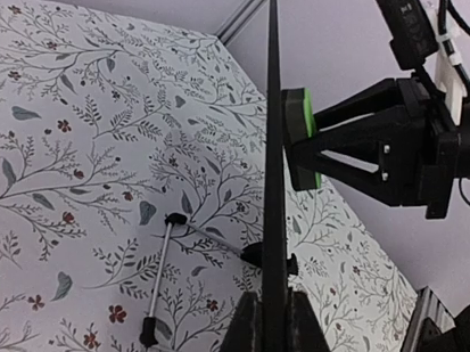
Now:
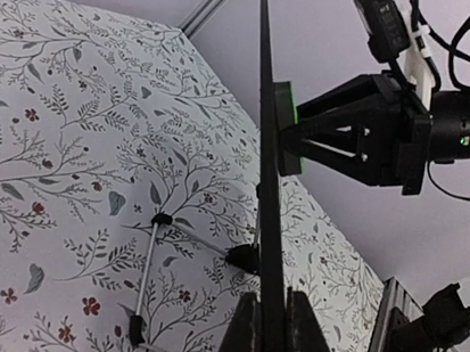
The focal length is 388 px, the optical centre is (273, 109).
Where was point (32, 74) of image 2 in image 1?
[65, 85]
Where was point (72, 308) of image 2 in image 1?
[98, 315]
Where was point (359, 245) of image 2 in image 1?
[394, 254]
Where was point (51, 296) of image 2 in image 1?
[78, 304]
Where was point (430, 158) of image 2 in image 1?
[461, 176]
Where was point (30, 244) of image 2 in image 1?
[59, 253]
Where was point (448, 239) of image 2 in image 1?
out of view
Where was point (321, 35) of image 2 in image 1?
[357, 42]
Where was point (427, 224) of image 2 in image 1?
[463, 234]
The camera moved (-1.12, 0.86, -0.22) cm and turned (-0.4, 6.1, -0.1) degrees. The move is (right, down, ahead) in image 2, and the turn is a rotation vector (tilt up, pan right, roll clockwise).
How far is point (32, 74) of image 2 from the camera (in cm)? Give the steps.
Same point in image 1: (65, 85)
Lens distortion: too large to triangulate
Depth ≈ 38.0 cm
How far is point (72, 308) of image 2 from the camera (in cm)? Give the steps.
Same point in image 1: (98, 315)
Lens distortion: too large to triangulate
Depth ≈ 24.2 cm
